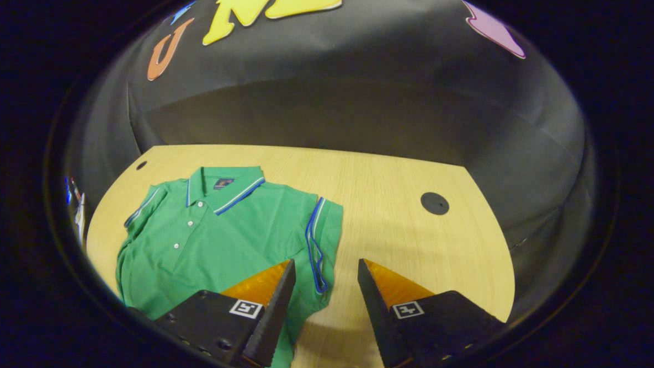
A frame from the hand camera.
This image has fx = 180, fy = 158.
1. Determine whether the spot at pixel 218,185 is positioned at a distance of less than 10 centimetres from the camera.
no
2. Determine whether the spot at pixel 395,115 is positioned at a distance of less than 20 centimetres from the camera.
no
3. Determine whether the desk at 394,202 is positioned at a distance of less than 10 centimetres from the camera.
no
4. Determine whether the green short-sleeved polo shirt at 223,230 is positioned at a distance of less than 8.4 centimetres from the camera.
no
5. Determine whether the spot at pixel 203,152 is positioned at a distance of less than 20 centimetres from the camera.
no
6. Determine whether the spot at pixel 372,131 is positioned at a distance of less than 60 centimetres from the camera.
yes
